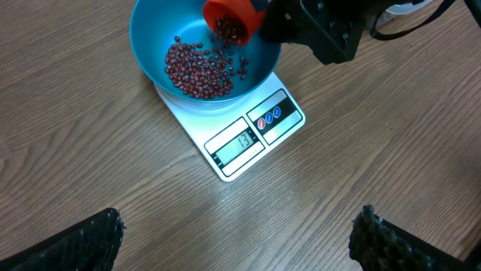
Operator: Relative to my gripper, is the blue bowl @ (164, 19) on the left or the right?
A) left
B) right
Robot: A
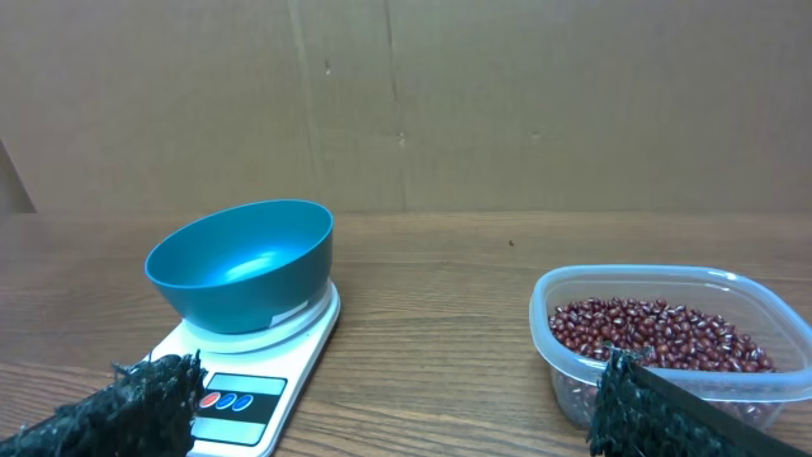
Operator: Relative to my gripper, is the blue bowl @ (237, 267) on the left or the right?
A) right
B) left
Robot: B
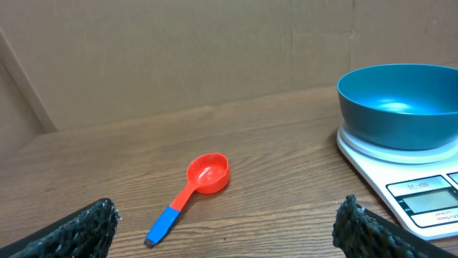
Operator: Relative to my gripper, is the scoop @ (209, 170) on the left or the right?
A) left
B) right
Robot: A
